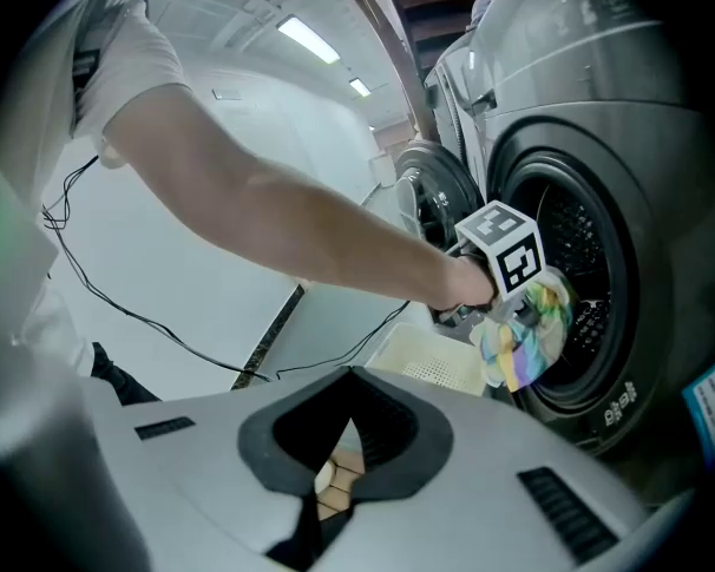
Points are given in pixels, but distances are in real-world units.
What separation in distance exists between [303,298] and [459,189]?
1.299m

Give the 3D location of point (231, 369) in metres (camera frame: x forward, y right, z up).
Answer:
(0.854, -0.730, -0.494)

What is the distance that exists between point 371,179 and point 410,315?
3710 mm

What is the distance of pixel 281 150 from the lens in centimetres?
136.9

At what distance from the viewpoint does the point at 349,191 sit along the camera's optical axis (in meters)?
2.556

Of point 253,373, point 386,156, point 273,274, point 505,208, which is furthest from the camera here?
point 386,156

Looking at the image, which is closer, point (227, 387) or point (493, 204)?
point (493, 204)

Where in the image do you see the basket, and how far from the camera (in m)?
(431,367), 0.633 m

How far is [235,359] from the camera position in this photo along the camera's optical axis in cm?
89.2

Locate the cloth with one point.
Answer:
(522, 331)

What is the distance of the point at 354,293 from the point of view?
1.224 meters

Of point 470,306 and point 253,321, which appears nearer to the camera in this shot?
point 470,306

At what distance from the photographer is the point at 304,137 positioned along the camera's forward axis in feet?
5.552

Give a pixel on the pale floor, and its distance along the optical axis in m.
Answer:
(195,293), 0.746 m

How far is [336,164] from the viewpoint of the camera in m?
2.302

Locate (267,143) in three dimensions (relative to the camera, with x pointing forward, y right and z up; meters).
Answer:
(1.216, -0.801, 1.272)

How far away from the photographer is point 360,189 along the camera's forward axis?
2.950 meters

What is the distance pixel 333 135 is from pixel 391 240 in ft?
10.549

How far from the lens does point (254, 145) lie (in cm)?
109.9

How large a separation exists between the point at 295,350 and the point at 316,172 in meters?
1.920
